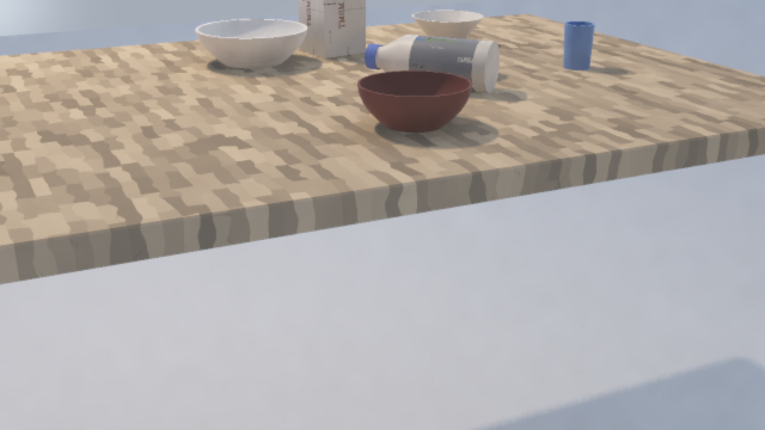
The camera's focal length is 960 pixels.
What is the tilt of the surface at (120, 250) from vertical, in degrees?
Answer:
0
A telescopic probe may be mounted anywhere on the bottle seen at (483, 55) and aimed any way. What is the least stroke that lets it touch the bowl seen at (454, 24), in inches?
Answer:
7.1
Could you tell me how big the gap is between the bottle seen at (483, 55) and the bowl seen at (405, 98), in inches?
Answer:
3.1
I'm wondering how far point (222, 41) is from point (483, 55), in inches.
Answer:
13.1
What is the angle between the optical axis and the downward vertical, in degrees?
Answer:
69
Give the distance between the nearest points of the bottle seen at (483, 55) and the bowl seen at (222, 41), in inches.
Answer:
4.4
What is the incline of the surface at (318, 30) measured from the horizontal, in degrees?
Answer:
90
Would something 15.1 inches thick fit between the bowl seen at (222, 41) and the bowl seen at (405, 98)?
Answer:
no
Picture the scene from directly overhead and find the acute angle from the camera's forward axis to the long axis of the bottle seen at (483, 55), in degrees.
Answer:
67
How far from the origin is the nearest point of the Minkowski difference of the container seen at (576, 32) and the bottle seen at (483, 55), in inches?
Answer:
5.5
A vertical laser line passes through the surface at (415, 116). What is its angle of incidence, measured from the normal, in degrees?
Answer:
58
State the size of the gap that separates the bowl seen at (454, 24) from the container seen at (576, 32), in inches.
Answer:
6.0
